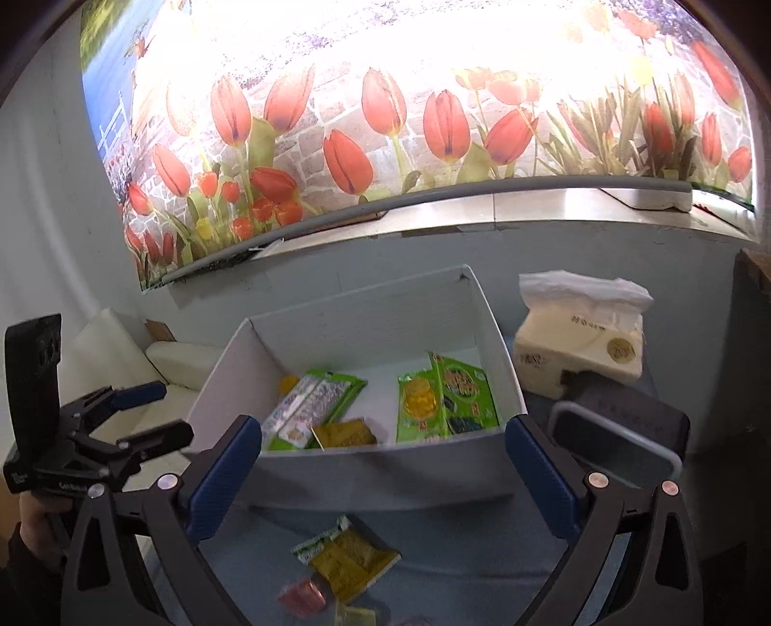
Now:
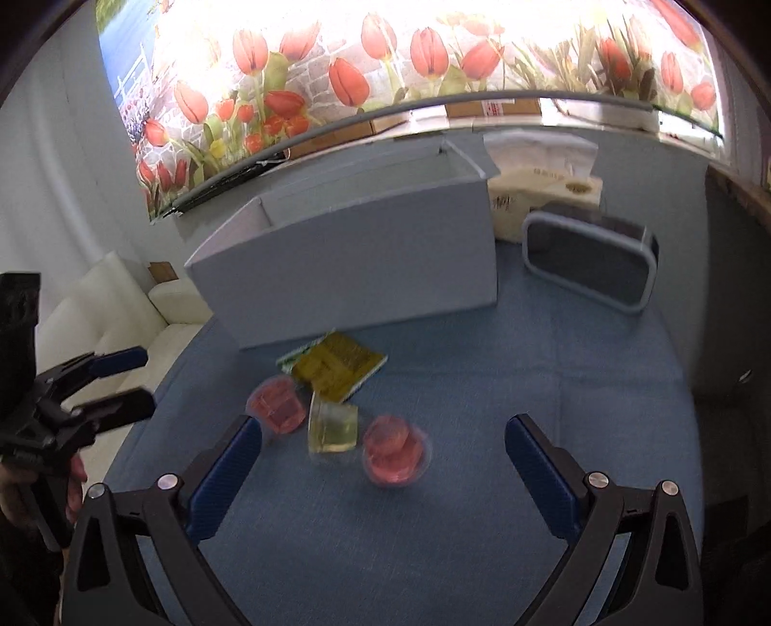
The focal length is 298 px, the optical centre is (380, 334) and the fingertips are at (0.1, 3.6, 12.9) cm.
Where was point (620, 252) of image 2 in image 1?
[653, 456]
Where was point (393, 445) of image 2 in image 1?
out of view
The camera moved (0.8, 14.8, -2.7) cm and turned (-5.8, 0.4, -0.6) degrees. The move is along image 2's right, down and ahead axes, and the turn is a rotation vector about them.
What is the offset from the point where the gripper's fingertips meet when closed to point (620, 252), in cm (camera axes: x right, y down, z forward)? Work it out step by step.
Match in image 1: (653, 456)
Lens distortion: too large to triangulate
Depth by eye ≈ 17.9 cm
Right of the camera ≈ 19.9 cm
Down from the camera ≈ -6.8 cm
From the fingertips = (right, down, depth) - fingertips = (19.9, -6.8, 17.9) - (0.1, 3.6, 12.9) = (19.8, -10.4, 5.0) cm
Between the fingers? no
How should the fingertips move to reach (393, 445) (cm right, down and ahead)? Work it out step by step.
Match in image 1: out of view, so can't triangulate
Depth by eye ≈ 16.8 cm
Right of the camera ≈ 0.8 cm
Down from the camera ≈ 6.6 cm
From the fingertips = (right, down, depth) - fingertips = (0.8, 6.6, 16.8) - (0.1, 3.6, 12.9) = (0.7, 3.0, 3.9) cm
Between the fingers? no
